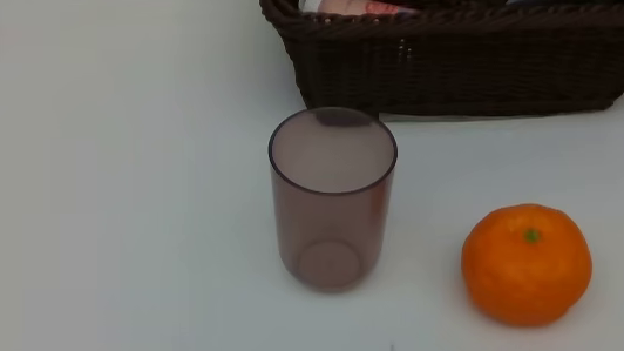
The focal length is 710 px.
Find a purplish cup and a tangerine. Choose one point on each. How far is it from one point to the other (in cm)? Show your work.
Purplish cup: at (333, 198), depth ≈ 36.9 cm
Tangerine: at (528, 264), depth ≈ 40.1 cm
Gap in the image plane ≈ 11.5 cm
Depth gap = 40.1 - 36.9 = 3.2 cm
Straight-line distance = √(gap in the image plane² + depth gap²) = √(11.5² + 3.2²) = 11.9 cm
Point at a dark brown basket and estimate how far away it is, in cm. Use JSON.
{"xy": [475, 71], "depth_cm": 49.6}
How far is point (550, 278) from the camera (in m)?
0.399
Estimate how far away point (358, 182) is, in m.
0.418
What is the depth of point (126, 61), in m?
0.567
